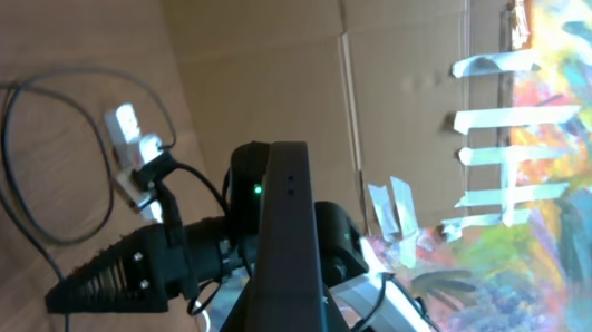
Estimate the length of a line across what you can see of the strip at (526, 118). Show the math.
Real size ≈ 32.2 cm
Edges: (453, 123), (575, 115)
Apparent size = √((575 - 453)² + (123 - 115)²) = 122 px
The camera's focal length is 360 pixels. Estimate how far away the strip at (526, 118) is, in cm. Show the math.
Depth = focal length × real size / apparent size = 360 × 32.2 / 122 = 95.0 cm
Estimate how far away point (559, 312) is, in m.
1.197
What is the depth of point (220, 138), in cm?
101.1
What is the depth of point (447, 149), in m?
1.003
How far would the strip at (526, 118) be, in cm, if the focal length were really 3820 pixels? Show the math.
Depth = focal length × real size / apparent size = 3820 × 32.2 / 122 = 1008.2 cm
